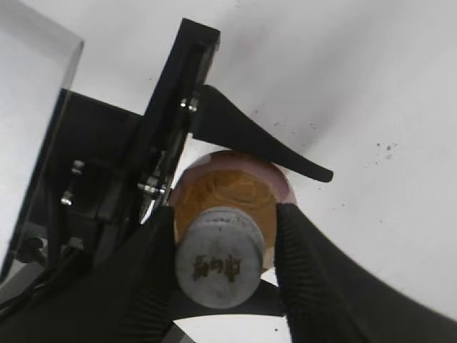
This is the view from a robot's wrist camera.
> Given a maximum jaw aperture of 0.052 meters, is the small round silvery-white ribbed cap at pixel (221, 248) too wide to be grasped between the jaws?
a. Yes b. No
b.
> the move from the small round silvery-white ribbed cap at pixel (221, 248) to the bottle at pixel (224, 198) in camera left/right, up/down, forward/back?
right by 0.000 meters, up by 0.011 meters, forward by 0.035 meters
